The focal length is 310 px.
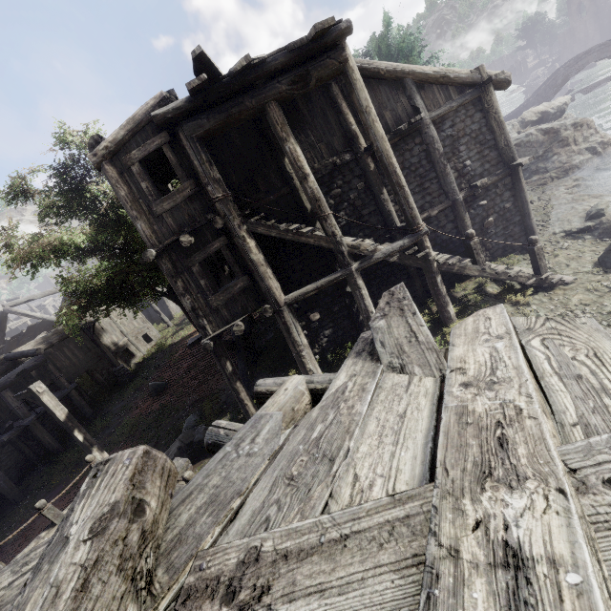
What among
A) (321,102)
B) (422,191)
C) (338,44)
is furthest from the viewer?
(422,191)

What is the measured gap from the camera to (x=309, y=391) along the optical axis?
10.00 ft

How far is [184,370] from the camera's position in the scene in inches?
707

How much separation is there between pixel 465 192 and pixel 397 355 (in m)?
10.8

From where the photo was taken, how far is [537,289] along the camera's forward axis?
400 inches

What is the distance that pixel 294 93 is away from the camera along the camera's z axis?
25.4ft

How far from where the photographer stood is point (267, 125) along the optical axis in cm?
959

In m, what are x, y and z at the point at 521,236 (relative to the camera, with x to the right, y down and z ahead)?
(8.46, -2.71, 11.95)

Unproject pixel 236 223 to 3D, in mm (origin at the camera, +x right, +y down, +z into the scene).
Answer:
(-1851, -2183, 8172)

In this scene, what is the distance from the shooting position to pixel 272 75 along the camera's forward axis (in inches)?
328

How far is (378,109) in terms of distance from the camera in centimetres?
1013

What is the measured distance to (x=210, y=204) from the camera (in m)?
8.25

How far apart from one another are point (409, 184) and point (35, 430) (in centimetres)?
2065

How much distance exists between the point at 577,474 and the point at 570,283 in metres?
11.9

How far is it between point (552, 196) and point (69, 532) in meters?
22.2

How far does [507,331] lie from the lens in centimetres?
240

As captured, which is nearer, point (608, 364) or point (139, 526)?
point (139, 526)

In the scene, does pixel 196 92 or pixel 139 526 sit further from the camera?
pixel 196 92

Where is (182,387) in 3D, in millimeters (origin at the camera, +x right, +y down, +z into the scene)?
(-6488, 4317, 16156)

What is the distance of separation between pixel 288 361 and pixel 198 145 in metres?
8.21

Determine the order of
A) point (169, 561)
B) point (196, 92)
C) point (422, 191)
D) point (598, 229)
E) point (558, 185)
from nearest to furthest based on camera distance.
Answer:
point (169, 561) < point (196, 92) < point (422, 191) < point (598, 229) < point (558, 185)

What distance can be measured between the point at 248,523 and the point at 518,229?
1399 cm

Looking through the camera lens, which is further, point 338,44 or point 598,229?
point 598,229
